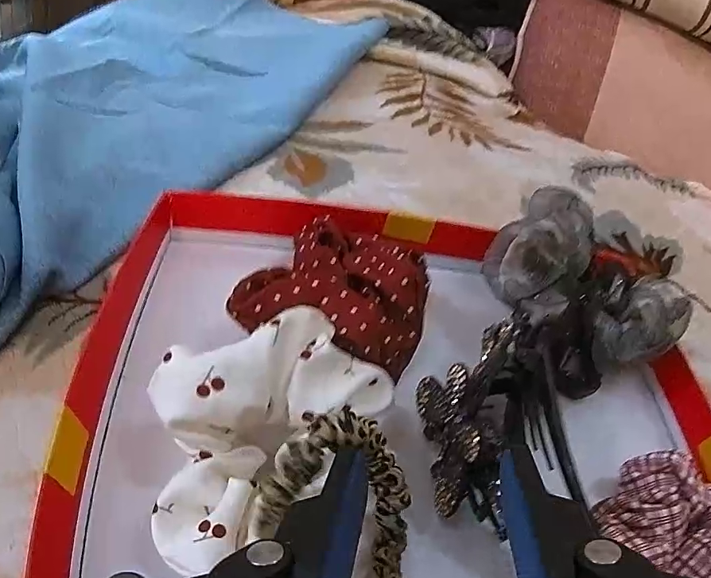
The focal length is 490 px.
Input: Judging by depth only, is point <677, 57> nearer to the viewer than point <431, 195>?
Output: no
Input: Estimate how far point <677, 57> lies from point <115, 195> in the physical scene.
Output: around 595mm
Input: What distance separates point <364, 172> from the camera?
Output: around 333mm
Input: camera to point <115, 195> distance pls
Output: around 250mm
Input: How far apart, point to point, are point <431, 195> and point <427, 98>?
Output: around 178mm
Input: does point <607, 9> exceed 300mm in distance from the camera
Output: yes
